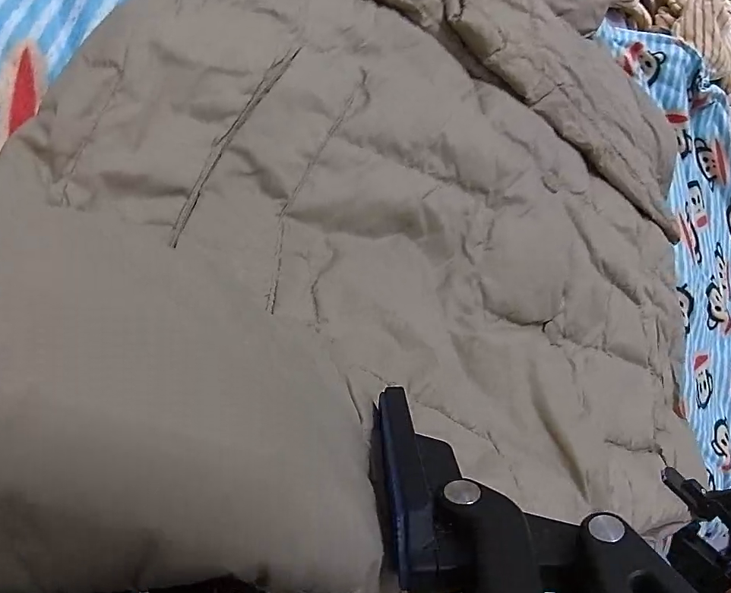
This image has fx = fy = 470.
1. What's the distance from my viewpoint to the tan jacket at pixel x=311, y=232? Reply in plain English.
The estimated depth of the tan jacket at pixel x=311, y=232 from the camera is 18.3 cm.
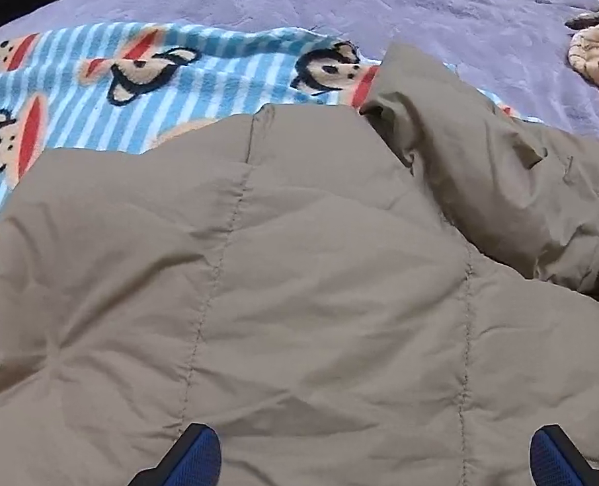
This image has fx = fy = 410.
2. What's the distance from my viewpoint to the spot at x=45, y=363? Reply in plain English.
The estimated depth of the spot at x=45, y=363 from the camera is 11.8 cm.
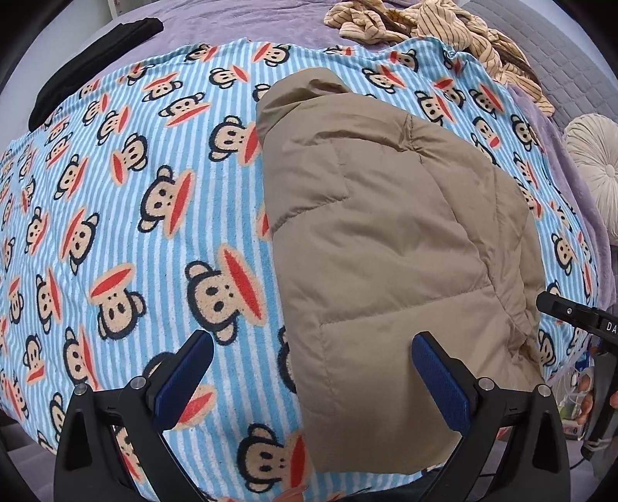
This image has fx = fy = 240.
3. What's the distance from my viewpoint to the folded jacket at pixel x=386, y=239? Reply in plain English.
The estimated depth of the folded jacket at pixel x=386, y=239 from the camera is 13.3 cm.
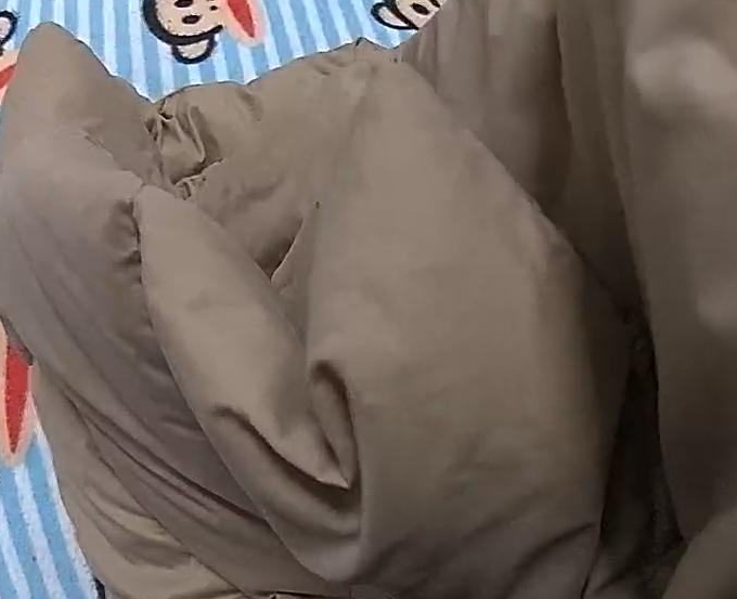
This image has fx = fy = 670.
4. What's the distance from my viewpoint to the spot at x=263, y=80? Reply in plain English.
The estimated depth of the spot at x=263, y=80 from the camera is 29.8 cm.
